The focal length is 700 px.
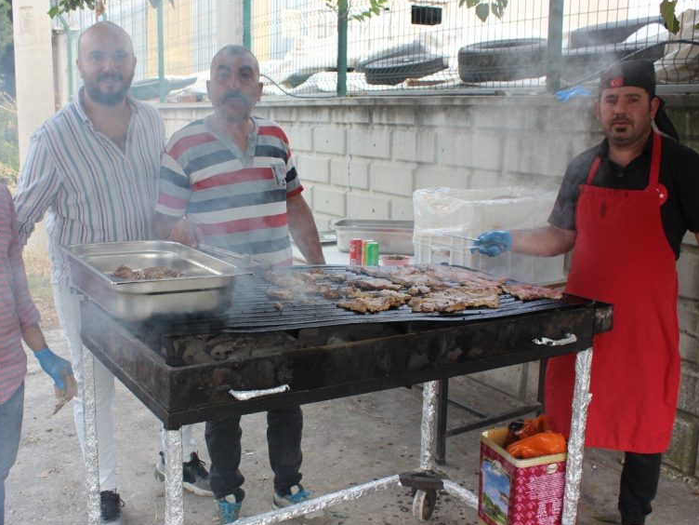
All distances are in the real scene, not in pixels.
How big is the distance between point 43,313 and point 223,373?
5.97m

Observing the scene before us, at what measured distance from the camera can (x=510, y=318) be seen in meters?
2.50

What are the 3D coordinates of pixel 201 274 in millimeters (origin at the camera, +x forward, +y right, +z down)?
(2448, -524, 41)

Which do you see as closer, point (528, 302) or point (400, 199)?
point (528, 302)

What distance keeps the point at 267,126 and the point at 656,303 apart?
194cm

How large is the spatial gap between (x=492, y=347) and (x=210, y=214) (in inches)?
60.0

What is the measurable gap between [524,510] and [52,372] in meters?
1.99

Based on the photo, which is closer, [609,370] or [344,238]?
[609,370]

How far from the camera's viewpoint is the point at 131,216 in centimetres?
323

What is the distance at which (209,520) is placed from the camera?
3401 mm

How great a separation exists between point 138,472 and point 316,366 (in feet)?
7.36

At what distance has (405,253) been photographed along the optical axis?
15.3ft

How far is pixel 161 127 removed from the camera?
349 cm

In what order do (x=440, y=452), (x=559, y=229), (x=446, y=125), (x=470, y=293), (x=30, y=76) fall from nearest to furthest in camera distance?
1. (x=470, y=293)
2. (x=559, y=229)
3. (x=440, y=452)
4. (x=446, y=125)
5. (x=30, y=76)

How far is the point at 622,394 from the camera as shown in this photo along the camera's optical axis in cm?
316

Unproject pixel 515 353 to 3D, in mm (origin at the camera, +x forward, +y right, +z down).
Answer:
(2530, 587, 323)

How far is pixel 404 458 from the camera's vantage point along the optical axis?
13.6 feet

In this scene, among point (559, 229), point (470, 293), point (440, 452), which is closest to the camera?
point (470, 293)

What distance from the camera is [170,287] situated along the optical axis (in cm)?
198

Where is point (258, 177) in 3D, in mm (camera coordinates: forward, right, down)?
(3367, -438, -410)

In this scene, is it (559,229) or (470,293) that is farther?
(559,229)

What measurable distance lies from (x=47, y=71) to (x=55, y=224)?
5.45m

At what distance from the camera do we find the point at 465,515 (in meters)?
3.60
